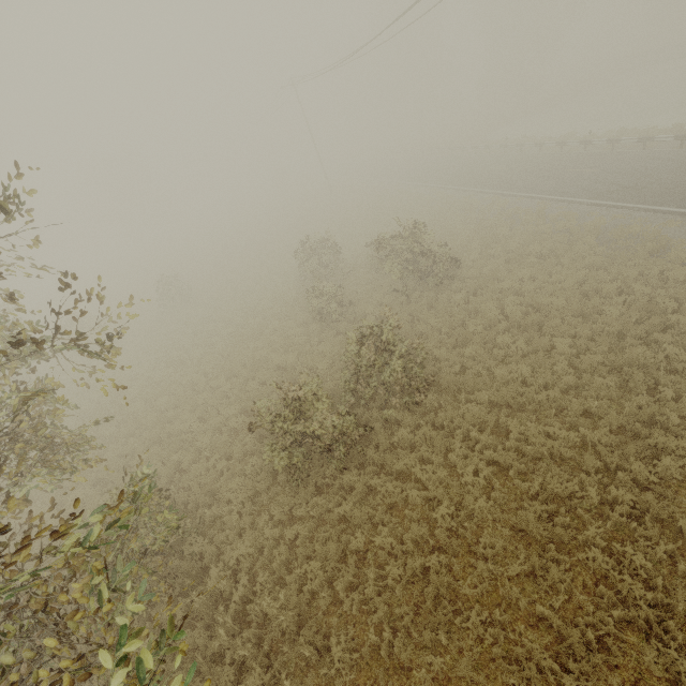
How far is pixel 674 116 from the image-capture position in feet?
87.0

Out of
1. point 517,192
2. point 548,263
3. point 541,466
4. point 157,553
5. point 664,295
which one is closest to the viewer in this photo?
point 541,466

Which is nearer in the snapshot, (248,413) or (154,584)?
(154,584)

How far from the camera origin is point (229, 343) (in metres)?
19.5

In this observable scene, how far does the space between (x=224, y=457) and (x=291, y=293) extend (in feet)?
38.1

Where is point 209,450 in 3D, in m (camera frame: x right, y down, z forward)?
(-5.03, 4.06, 12.94)

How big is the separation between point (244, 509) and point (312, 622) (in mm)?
3724

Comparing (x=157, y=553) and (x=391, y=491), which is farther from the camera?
(x=157, y=553)

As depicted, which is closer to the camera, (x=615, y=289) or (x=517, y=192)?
(x=615, y=289)

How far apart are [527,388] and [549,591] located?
16.4ft

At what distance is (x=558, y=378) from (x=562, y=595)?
18.4 ft

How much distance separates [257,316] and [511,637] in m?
17.4

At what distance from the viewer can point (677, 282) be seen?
1171 centimetres

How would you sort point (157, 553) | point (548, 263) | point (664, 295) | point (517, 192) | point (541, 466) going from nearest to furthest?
point (541, 466)
point (157, 553)
point (664, 295)
point (548, 263)
point (517, 192)

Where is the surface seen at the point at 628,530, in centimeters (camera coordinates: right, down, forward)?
(587, 384, 705)

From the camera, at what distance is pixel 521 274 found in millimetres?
14906

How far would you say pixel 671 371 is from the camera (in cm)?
949

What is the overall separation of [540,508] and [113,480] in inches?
571

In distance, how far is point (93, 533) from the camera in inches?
107

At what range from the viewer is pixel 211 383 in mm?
16250

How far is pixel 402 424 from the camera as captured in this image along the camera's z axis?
416 inches
